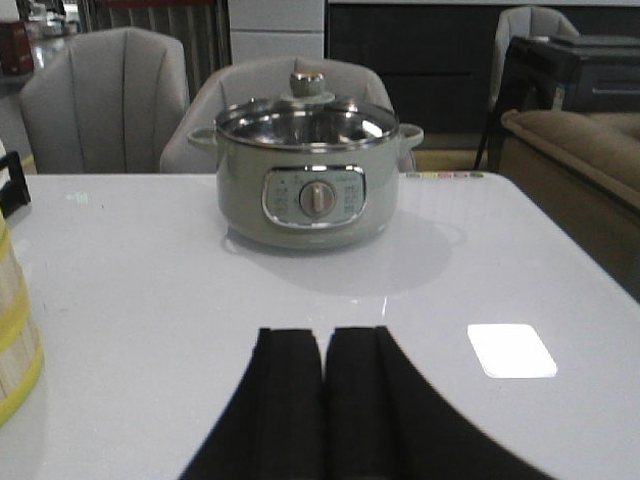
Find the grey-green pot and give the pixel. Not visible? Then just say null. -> (x=308, y=184)
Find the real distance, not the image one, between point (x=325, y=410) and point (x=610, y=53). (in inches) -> 78.2
